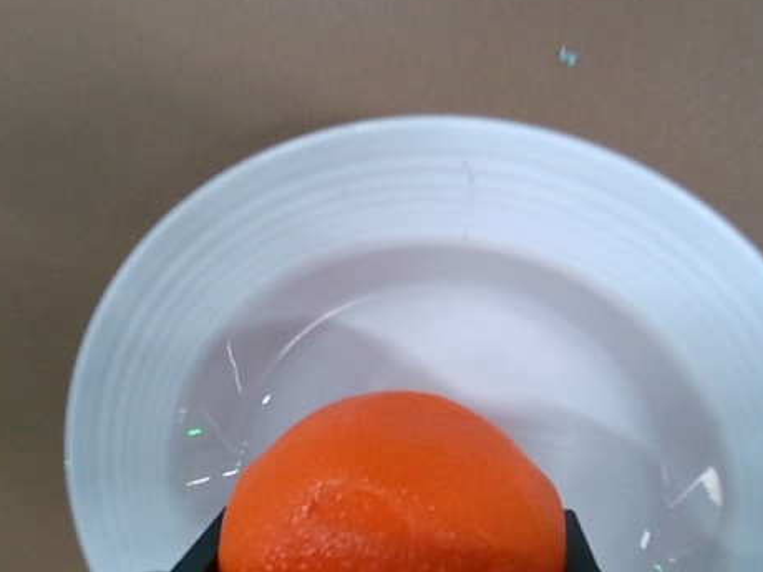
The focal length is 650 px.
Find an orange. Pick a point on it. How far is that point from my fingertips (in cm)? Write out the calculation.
Where the fingertips would meet: at (399, 556), depth ≈ 16.4 cm
Orange: at (395, 549), depth ≈ 11.3 cm
Ahead = object depth - fingertip depth = 11.3 - 16.4 = -5.1 cm
Right of the fingertips ≈ 0.3 cm
Down from the fingertips ≈ -2.1 cm
Distance = √(ahead² + right² + down²) = √((-5.1)² + 0.3² + (-2.1)²) = 5.5 cm
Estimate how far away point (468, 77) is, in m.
0.175
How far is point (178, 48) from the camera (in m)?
0.183
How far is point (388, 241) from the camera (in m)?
0.172
